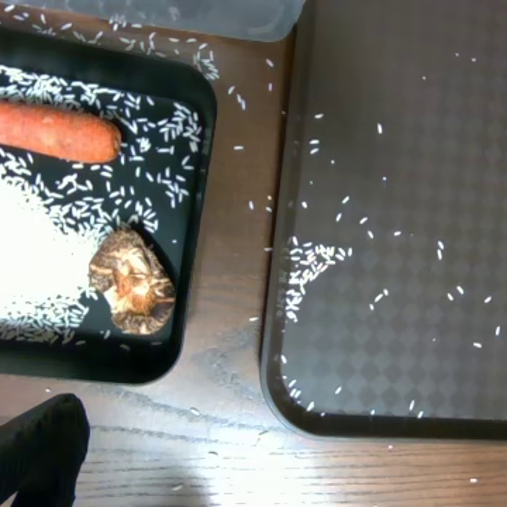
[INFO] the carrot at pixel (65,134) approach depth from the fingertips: 7.6 inches
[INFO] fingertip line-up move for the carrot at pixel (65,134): 5.4 inches left; 0.8 inches up
